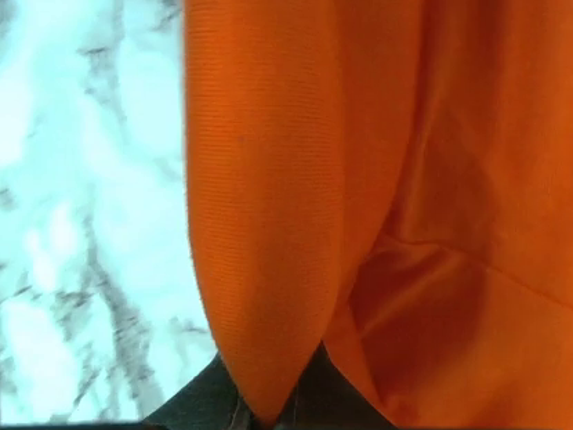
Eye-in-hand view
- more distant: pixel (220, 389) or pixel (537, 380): pixel (537, 380)
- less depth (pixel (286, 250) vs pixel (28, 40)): pixel (286, 250)
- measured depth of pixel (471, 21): 5.7 inches
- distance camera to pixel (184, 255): 7.8 inches
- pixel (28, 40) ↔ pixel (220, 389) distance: 6.8 inches
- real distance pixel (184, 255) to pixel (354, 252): 3.0 inches
